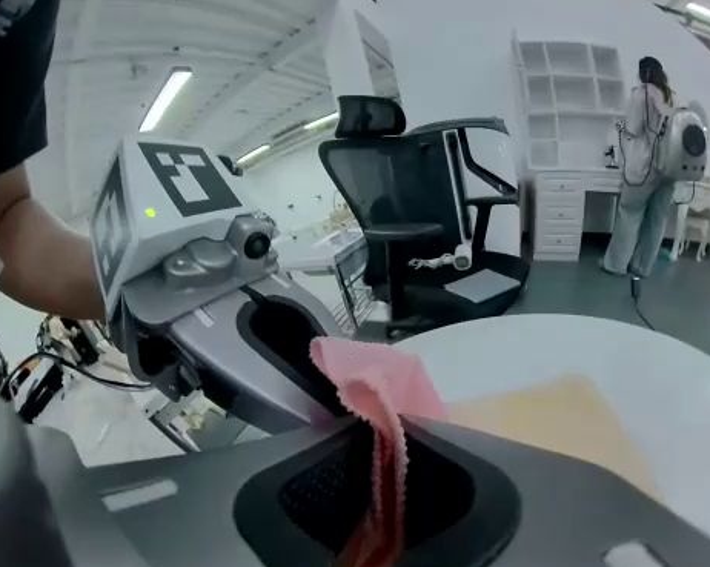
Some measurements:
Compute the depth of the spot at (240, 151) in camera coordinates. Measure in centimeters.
approx. 517.6 cm
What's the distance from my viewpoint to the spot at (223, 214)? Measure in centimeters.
approx. 12.7 cm
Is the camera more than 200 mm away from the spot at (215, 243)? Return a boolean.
false
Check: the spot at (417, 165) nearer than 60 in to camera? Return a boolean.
true
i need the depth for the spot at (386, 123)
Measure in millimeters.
approx. 955 mm
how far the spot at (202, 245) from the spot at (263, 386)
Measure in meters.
approx. 0.083 m
